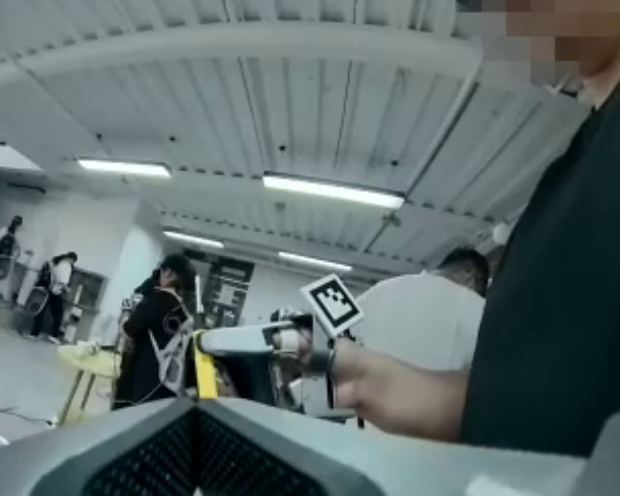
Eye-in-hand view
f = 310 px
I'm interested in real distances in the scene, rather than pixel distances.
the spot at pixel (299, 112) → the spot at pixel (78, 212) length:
3.79m
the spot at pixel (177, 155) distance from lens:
3.18m
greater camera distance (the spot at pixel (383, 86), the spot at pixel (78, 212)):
The spot at pixel (78, 212)
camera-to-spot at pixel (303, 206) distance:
3.95m
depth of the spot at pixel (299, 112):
2.36m
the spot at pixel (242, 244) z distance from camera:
4.79m
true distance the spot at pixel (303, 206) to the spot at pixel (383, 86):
2.11m
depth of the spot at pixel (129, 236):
3.95m
